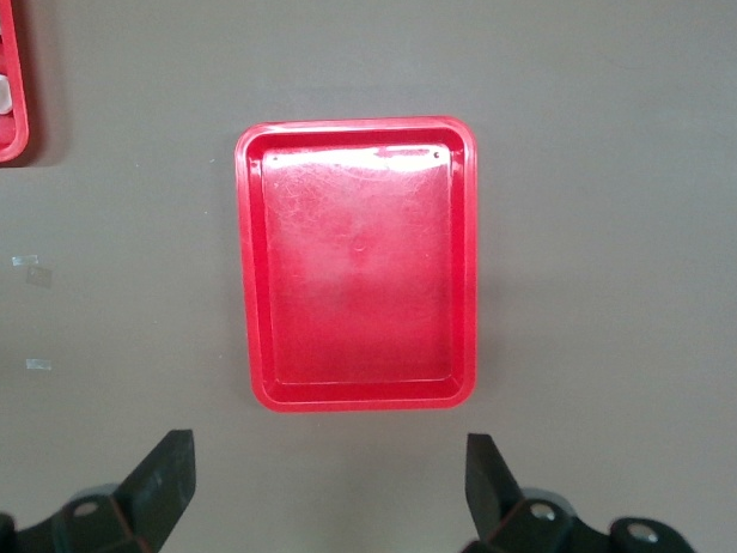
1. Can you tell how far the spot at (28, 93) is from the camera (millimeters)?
About 509 millimeters.
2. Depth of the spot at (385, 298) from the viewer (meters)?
About 0.556 meters.
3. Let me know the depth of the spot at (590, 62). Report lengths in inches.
About 20.2 inches.
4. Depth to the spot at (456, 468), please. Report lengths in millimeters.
About 591 millimeters.
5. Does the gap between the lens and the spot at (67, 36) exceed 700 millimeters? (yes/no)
No.
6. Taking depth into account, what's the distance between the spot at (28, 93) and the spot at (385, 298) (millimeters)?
About 465 millimeters.
